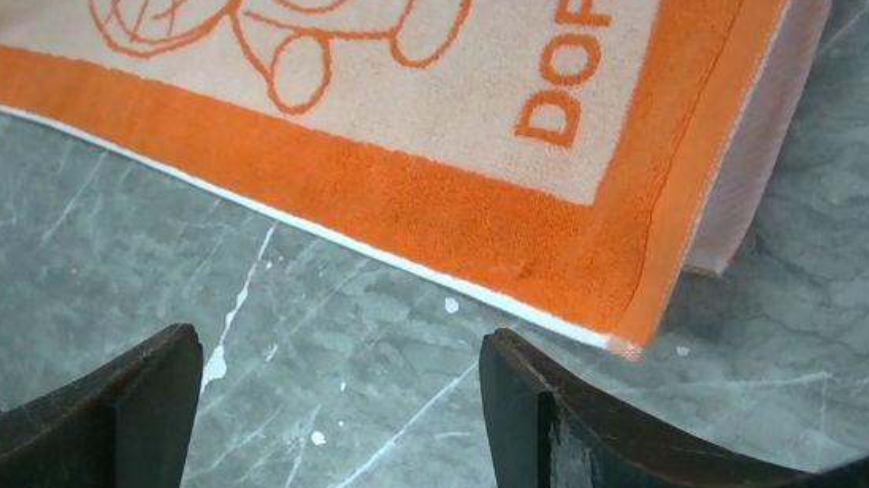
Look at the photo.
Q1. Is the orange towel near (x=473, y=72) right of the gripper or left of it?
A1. I'm going with right.

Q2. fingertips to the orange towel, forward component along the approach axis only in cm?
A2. 18.4 centimeters or so.

